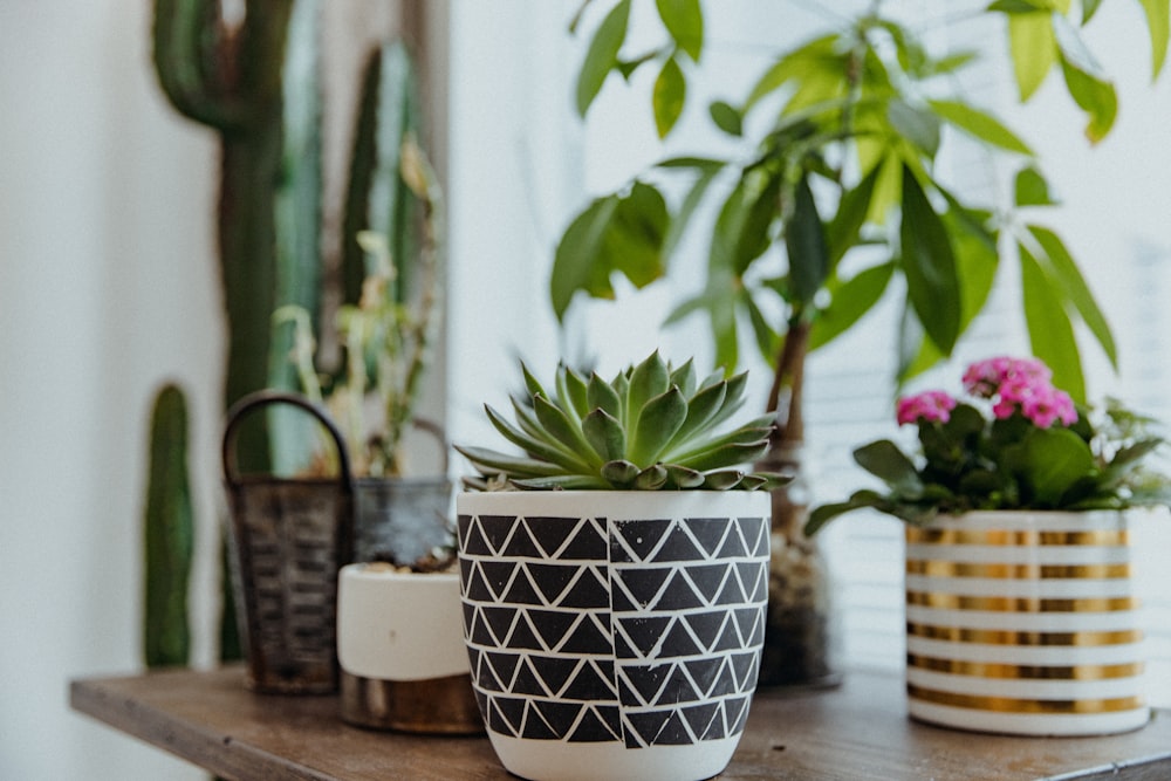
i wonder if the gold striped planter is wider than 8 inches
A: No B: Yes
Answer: A
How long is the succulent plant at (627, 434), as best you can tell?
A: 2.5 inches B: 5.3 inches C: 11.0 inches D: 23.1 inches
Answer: B
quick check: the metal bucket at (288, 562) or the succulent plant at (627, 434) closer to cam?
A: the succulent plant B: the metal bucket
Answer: A
